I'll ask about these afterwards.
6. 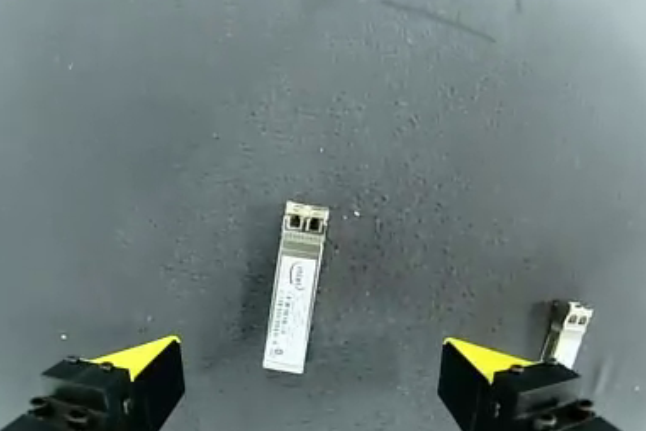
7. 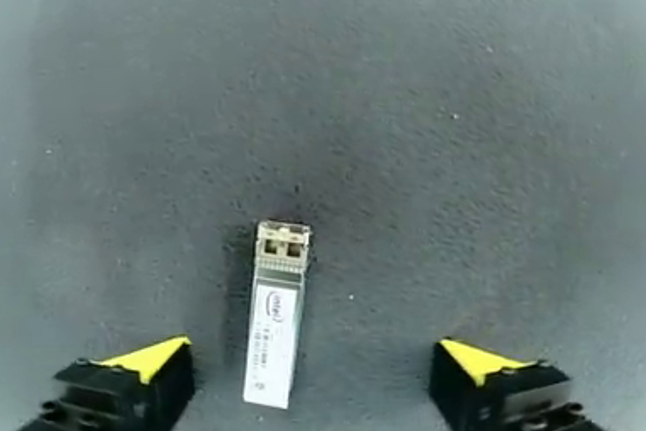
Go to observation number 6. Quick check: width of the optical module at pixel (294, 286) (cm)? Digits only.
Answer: 1.4
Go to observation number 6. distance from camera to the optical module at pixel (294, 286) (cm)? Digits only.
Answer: 11.4
